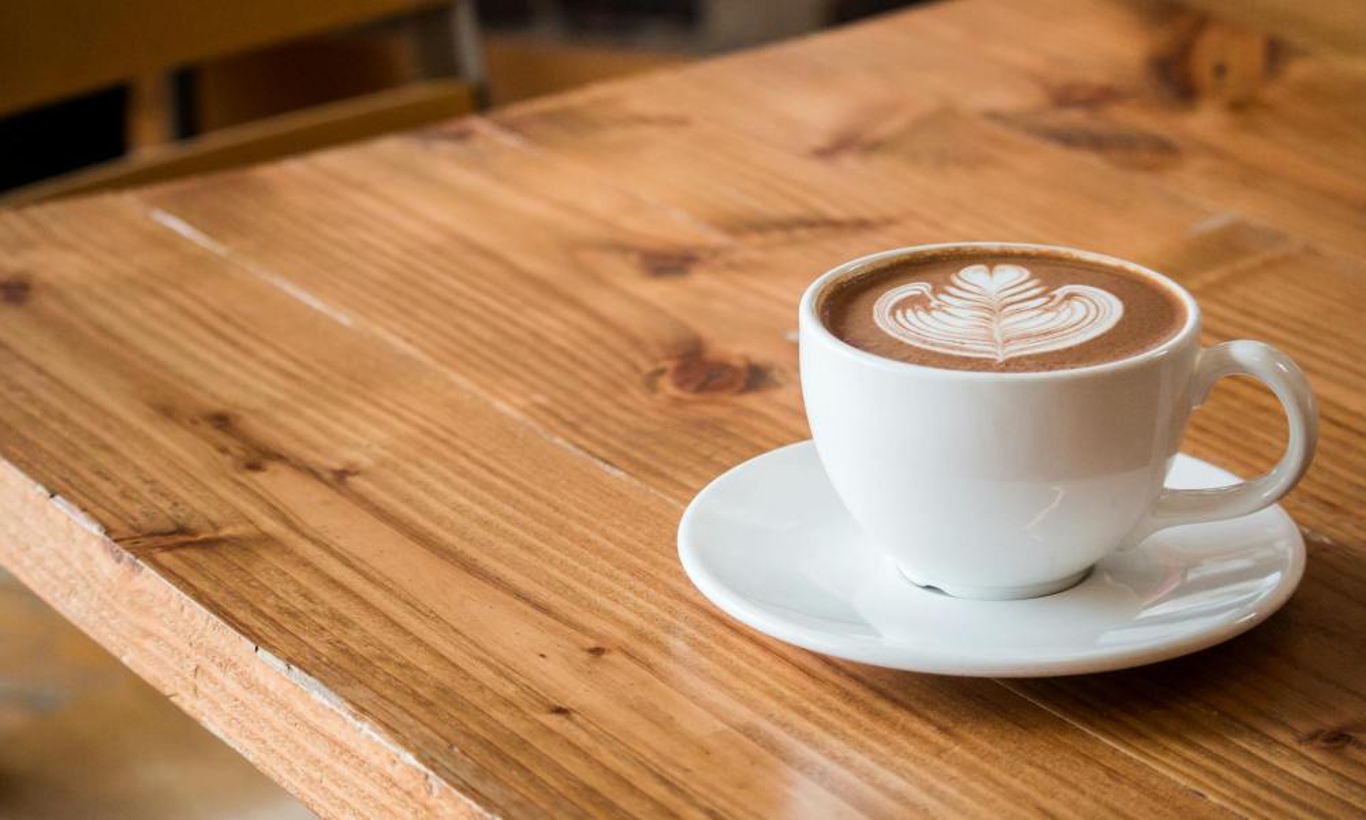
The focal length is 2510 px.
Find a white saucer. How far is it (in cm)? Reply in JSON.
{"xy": [914, 627], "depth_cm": 60.1}
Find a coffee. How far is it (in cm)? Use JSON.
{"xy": [1003, 310], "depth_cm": 62.1}
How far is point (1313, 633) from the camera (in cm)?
61.7
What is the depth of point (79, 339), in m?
0.79
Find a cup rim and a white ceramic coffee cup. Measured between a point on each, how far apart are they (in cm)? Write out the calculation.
Cup rim: at (993, 375), depth ≈ 58.4 cm
White ceramic coffee cup: at (1029, 447), depth ≈ 58.9 cm
Gap across the image ≈ 1.9 cm
Depth gap = 58.9 − 58.4 = 0.5 cm
Straight-line distance = √(gap across the image² + depth gap²) = √(1.9² + 0.5²) = 2.0 cm
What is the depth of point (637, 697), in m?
0.59
